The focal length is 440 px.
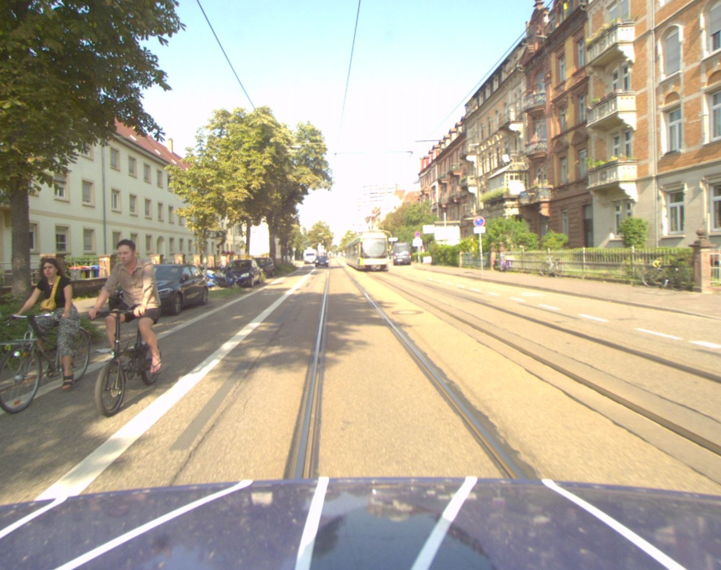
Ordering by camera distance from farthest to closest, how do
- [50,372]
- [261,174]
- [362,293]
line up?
[261,174]
[362,293]
[50,372]

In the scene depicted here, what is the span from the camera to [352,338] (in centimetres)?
854

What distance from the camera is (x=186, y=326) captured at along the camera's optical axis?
1070 cm

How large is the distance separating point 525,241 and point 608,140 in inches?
305

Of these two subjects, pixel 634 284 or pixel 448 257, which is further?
pixel 448 257

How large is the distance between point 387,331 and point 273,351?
264 cm

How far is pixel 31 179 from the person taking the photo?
6782 millimetres

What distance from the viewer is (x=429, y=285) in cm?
2077

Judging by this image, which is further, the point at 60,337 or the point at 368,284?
the point at 368,284

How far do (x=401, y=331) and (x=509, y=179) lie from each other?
106 feet

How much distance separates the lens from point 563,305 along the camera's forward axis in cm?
1334

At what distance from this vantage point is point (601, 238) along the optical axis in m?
28.4

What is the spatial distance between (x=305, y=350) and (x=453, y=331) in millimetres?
3315

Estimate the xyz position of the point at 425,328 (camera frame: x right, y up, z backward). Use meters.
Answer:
(1.30, -0.91, -9.51)

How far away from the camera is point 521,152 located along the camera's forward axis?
38641 millimetres

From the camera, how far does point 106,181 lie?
27.6 m

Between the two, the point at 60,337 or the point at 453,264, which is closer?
the point at 60,337

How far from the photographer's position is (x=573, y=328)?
9332 millimetres

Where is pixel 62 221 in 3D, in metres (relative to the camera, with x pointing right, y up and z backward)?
(-16.92, 3.54, -23.04)

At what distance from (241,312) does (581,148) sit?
26980 millimetres

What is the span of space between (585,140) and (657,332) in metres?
24.4

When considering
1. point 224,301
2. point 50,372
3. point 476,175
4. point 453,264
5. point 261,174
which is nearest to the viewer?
point 50,372

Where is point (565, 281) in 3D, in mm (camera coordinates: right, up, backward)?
(8847, 209, -20102)
